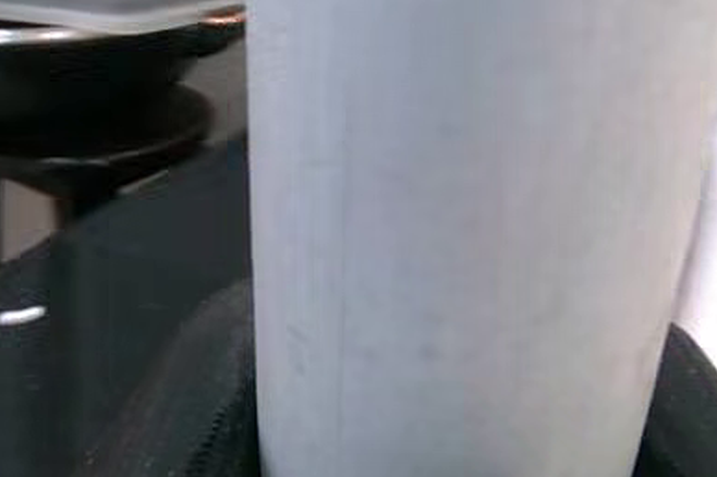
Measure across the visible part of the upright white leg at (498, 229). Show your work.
Actual size ~ 3.4 cm
Edge pixels: (252, 229), (690, 229)
Size in pixels = 690 - 252 = 438 px
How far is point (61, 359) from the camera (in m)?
0.32
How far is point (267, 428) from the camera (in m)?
0.06
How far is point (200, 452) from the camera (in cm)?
6.1
